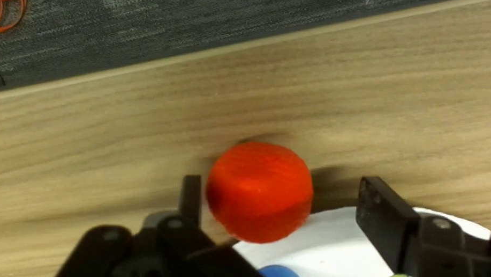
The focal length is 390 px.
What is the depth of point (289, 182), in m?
0.154
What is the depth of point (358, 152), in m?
0.188
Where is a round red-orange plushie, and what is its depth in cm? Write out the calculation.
Pixel: (259, 192)
Opposite edges: (256, 242), (262, 141)
Span in pixels = √((262 − 256)² + (242 − 141)²) = 101 px
True span ≈ 4.2 cm
Depth = focal length × true span / span in pixels = 390 × 4.2 / 101 = 16.2 cm
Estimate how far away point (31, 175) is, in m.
0.192
